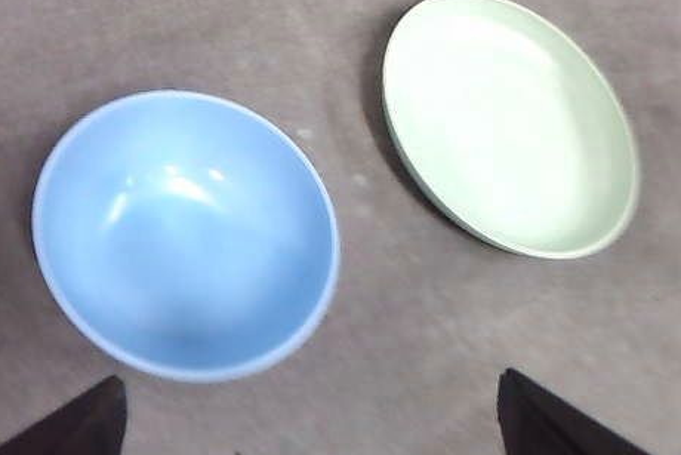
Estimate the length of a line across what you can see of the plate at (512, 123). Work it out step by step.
Actual span ≈ 20.2 cm
Edge pixels: (400, 18), (617, 236)
Span in pixels = sqrt((617 - 400)^2 + (236 - 18)^2) = 308 px
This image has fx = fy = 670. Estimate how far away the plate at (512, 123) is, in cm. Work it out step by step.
Distance = focal length * actual span / span in pixels = 670 * 20.2 / 308 = 43.9 cm
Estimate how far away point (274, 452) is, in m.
0.330
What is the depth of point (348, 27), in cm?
45.6
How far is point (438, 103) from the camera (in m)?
0.458
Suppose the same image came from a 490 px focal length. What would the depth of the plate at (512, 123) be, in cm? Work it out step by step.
Distance = focal length * actual span / span in pixels = 490 * 20.2 / 308 = 32.1 cm
